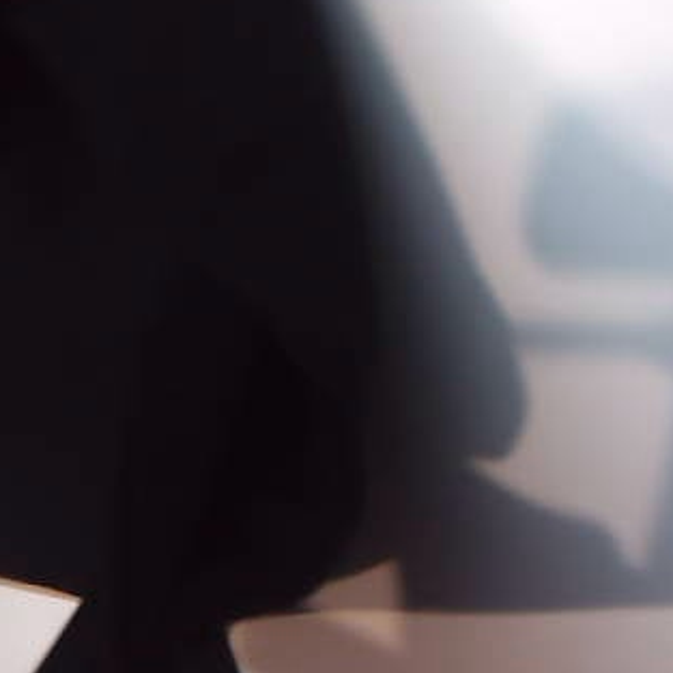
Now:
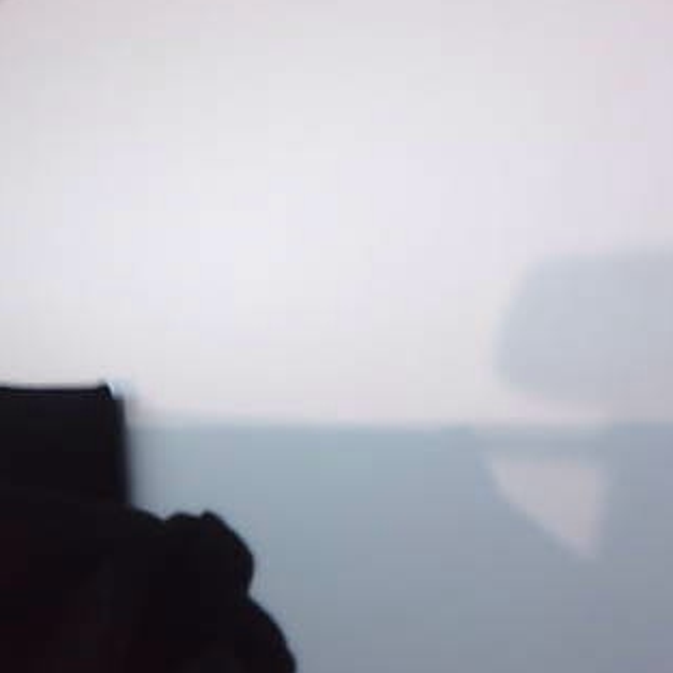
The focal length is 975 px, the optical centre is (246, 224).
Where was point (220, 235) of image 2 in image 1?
out of view
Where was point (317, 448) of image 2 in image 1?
out of view
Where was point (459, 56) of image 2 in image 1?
out of view
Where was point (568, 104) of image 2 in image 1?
out of view
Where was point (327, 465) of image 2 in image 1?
out of view
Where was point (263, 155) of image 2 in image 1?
out of view
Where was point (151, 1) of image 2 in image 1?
out of view
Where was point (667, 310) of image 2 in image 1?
out of view
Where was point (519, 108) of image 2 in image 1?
out of view
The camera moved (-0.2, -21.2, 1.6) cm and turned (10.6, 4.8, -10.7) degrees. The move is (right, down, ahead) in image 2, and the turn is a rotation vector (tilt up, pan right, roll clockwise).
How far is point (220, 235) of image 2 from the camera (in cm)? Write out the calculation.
Same point in image 1: out of view, so can't triangulate
Estimated depth ≈ 27.8 cm
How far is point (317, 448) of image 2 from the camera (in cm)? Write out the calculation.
Same point in image 1: out of view, so can't triangulate
Estimated depth ≈ 22.6 cm
